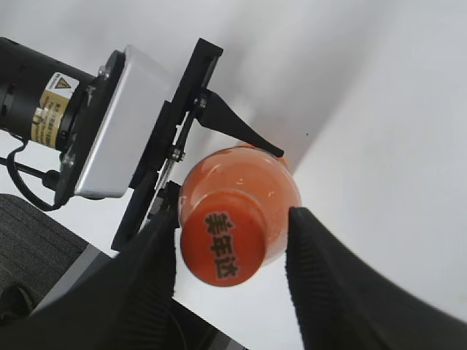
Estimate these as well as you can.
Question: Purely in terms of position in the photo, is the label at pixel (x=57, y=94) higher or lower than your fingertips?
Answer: Higher.

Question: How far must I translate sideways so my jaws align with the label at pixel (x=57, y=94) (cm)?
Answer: left: 10.5

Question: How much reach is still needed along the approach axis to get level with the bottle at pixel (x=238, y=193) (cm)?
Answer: 1.4

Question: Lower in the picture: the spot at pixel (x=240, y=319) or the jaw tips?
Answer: The spot at pixel (x=240, y=319).

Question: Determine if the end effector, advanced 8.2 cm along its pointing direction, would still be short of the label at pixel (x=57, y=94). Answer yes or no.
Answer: Yes.

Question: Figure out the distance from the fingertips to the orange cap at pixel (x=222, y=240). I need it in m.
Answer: 0.003

